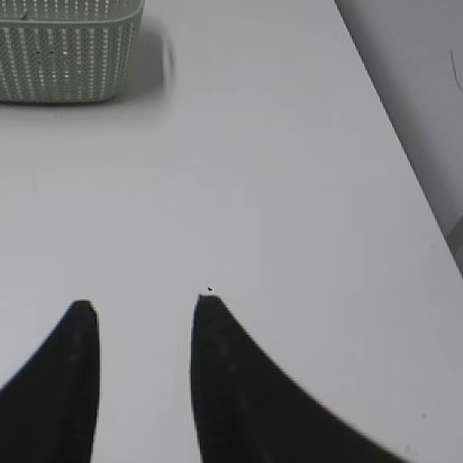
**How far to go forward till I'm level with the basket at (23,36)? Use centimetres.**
35.1 centimetres.

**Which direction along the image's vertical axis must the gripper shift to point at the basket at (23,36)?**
Up.

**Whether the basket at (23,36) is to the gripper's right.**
No.

